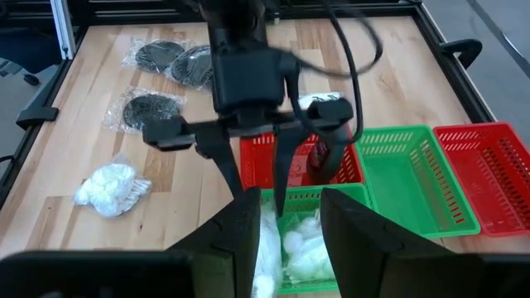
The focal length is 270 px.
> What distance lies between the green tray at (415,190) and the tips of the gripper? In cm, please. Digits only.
34.3
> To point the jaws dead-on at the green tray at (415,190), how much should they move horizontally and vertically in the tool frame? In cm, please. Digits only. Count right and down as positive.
[20.4, 13.3]
